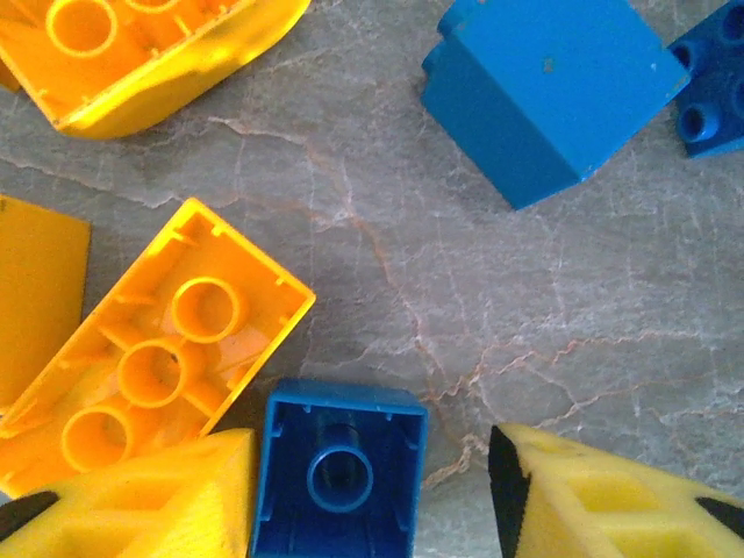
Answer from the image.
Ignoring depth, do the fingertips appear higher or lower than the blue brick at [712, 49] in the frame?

The fingertips are lower in the frame.

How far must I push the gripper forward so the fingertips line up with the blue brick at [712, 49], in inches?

Still 2.1 inches.

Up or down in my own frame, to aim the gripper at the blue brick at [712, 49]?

Shift up.

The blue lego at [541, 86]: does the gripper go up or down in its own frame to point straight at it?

It's up.

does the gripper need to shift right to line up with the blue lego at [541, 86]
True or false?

true

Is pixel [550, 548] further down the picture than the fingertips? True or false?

True.

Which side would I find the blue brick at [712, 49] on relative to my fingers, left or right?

Hmm, right.

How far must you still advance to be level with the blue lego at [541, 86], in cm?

I'd say 2.6 centimetres.

